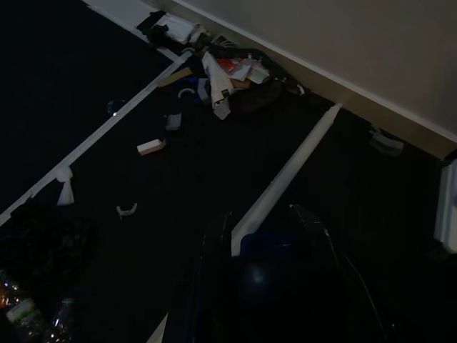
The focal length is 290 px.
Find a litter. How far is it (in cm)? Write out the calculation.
Position in the image: (156, 144)
Edges: (138, 151), (165, 142)
Apparent size = sqrt((165 - 138)**2 + (151 - 142)**2) = 28 px
Physical size ~ 9.0 cm
Distance = focal length * physical size / apparent size = 290 * 9.0 / 28 = 93.2 cm
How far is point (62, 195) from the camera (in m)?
0.91
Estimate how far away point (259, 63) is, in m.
1.02
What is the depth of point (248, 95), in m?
0.95
